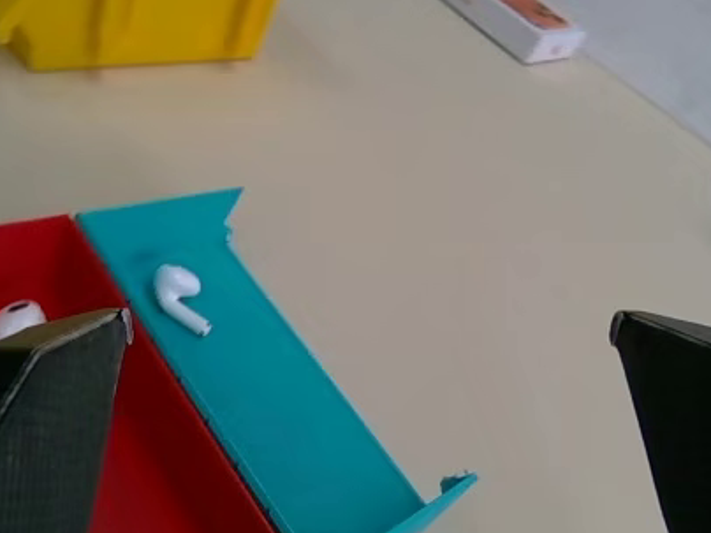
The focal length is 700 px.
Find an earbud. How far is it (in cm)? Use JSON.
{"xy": [173, 284], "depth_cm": 26.3}
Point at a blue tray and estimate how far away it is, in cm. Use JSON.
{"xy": [287, 398], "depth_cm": 26.7}
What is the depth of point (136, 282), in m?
0.27
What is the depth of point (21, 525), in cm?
6.7
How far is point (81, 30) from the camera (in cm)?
33.3
